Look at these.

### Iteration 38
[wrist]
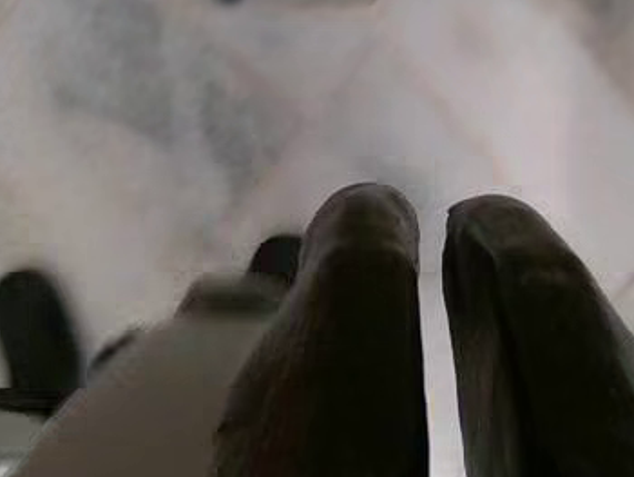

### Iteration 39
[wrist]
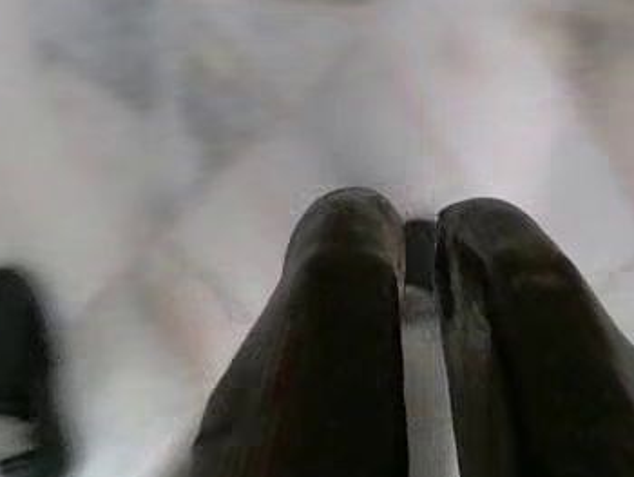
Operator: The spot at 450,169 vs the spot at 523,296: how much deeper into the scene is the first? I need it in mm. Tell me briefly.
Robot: Looks like 543 mm.
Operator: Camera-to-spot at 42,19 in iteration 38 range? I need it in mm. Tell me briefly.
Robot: Its depth is about 617 mm.
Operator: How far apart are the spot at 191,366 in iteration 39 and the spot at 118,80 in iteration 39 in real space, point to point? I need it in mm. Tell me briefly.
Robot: Around 257 mm.
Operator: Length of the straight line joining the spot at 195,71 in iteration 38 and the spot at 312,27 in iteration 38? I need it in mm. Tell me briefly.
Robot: Around 104 mm.
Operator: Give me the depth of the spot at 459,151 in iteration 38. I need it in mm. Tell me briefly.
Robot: The depth is 590 mm.
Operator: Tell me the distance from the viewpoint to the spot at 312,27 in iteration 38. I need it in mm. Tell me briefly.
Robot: Around 587 mm.
